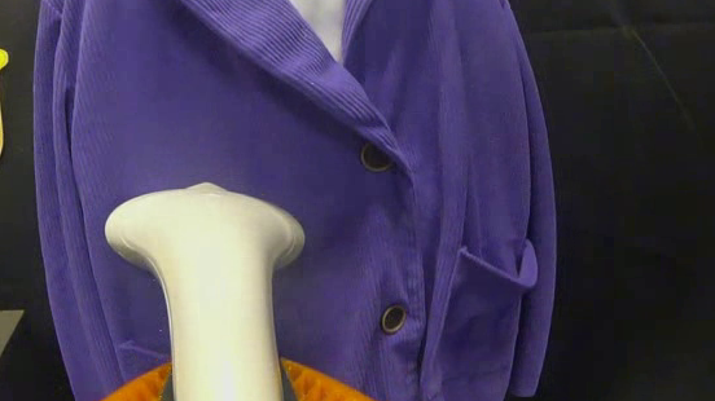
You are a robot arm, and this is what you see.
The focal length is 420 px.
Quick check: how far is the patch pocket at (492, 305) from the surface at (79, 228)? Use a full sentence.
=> Measured point to point, the patch pocket at (492, 305) and the surface at (79, 228) are 30.3 centimetres apart.
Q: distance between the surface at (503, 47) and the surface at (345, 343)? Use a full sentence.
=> The vector from the surface at (503, 47) to the surface at (345, 343) has a length of 27.5 centimetres.
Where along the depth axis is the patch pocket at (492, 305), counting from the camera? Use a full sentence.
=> By my estimate, the patch pocket at (492, 305) is 30.6 centimetres from the camera.
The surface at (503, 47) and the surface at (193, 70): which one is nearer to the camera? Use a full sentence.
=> When the surface at (503, 47) and the surface at (193, 70) are compared by distance to the camera, the closer is the surface at (193, 70).
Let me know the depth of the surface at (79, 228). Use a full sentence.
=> The surface at (79, 228) appears at a camera distance of 23.5 centimetres.
